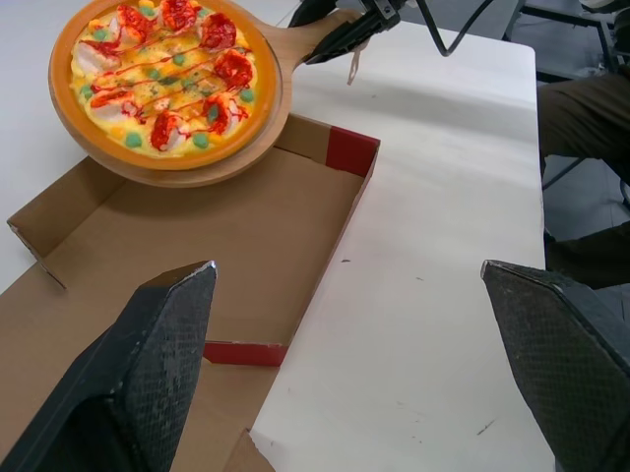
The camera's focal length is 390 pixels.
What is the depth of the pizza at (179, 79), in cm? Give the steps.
True size ≈ 14.1 cm
Opposite edges: (72, 79), (258, 79)
Apparent size = 258 - 72 = 186 px
Distance from the camera = focal length × true size / apparent size = 390 × 14.1 / 186 = 29.6 cm
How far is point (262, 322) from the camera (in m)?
0.276
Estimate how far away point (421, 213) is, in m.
0.363
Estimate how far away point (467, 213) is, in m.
0.370
